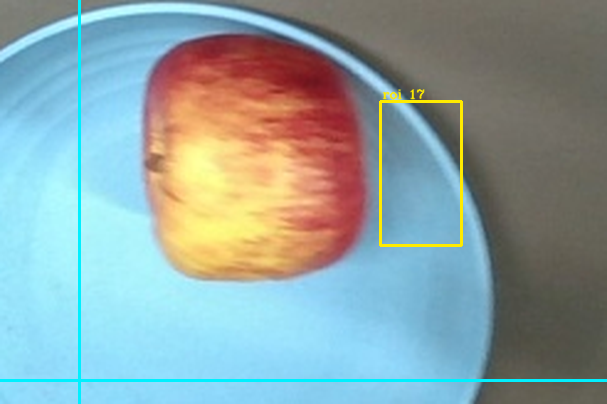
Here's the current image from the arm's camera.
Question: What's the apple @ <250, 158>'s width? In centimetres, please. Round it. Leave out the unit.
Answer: 6

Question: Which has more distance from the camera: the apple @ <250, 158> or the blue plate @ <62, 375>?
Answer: blue plate

